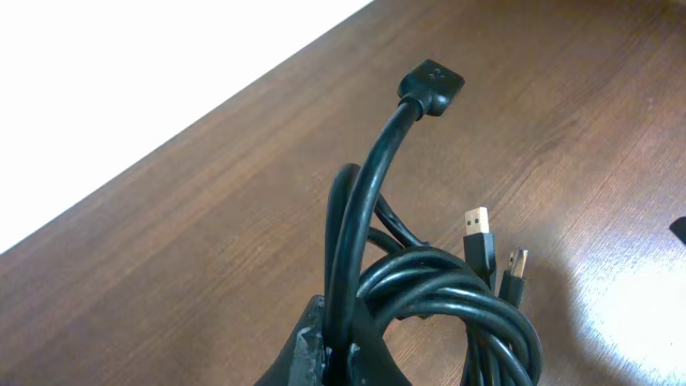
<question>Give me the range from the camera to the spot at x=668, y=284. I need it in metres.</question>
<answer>0.377</answer>
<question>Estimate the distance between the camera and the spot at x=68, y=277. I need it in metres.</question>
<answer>0.420</answer>
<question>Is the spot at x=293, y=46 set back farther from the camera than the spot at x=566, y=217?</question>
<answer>Yes</answer>
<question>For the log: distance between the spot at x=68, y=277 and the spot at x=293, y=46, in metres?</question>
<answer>0.466</answer>
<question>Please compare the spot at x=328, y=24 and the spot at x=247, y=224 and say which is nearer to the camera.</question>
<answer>spot at x=247, y=224</answer>
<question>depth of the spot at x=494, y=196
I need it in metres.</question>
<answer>0.442</answer>
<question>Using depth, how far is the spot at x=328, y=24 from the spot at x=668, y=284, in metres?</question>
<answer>0.606</answer>
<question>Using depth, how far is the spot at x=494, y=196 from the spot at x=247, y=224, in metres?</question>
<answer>0.317</answer>
